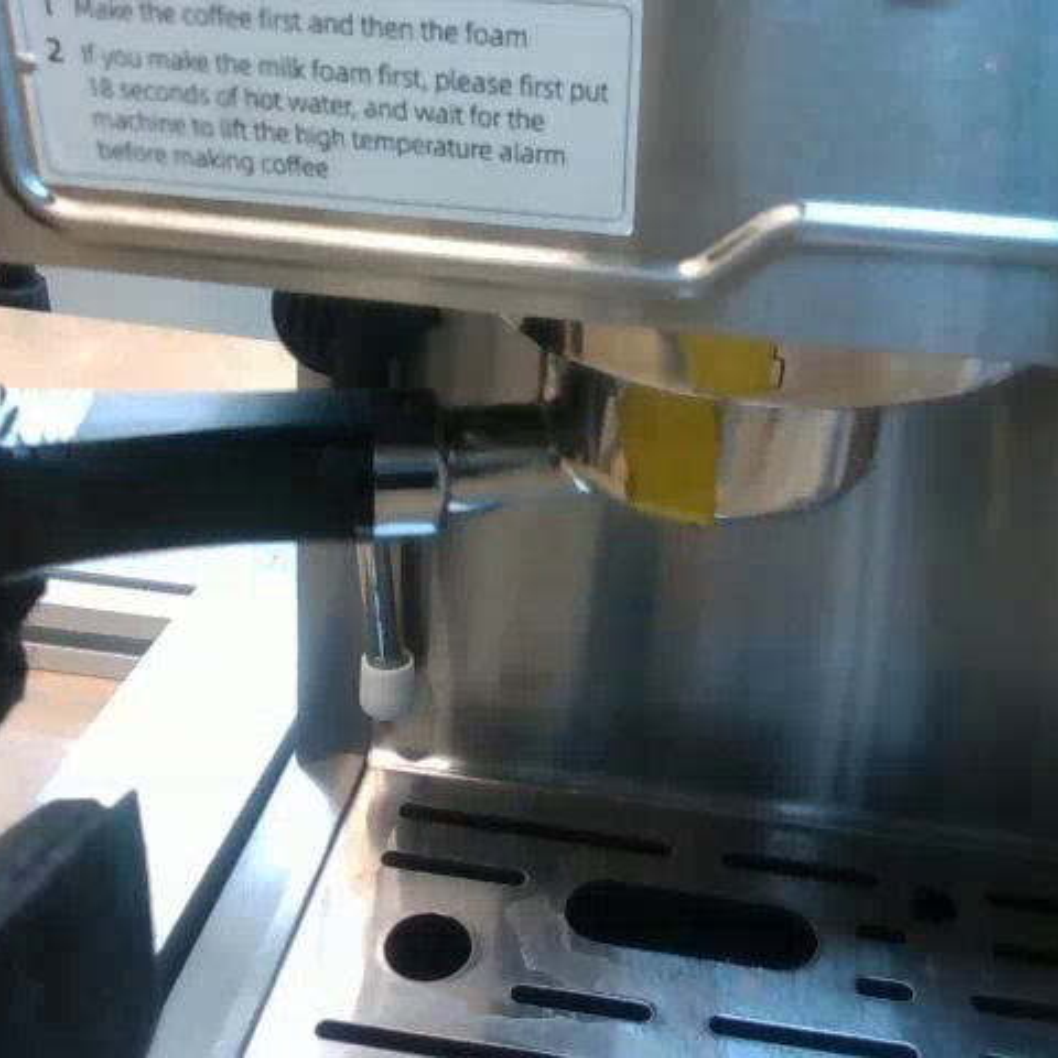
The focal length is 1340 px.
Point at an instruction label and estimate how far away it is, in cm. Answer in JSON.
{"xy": [488, 111], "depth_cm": 14.8}
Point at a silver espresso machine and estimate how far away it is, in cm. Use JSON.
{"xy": [854, 320], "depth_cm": 15.4}
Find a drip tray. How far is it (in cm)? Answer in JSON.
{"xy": [492, 920], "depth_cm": 29.9}
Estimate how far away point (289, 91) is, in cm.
15.0
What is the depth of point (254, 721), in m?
0.359
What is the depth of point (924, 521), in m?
0.296
